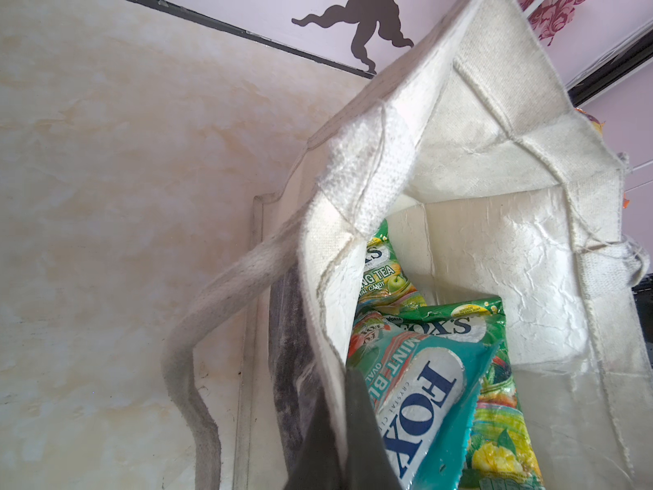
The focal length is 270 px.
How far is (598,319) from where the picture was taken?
0.21 metres

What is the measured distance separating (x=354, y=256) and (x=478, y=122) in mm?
115

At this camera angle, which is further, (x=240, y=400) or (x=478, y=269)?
(x=240, y=400)

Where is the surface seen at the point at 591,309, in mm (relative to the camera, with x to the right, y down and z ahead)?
(210, 48, 209)

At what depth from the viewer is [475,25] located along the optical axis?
0.11 meters

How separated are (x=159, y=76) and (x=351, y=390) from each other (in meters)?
0.44

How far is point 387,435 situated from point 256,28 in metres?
0.56

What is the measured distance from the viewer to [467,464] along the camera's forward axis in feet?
0.70

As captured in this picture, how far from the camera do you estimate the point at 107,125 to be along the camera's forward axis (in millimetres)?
320

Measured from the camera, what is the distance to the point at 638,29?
554 millimetres

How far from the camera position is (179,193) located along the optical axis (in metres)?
0.33

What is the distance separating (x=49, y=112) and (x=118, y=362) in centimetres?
25.7

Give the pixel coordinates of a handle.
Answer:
(207, 322)

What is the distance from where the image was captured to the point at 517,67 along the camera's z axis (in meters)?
0.12

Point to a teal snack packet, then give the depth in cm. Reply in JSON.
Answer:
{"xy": [423, 407], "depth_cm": 16.3}

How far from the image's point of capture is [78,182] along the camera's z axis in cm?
29.3

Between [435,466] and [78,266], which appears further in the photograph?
[78,266]

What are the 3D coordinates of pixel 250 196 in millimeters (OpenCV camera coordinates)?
(-98, -61, 362)

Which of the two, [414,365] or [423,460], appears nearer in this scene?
[423,460]
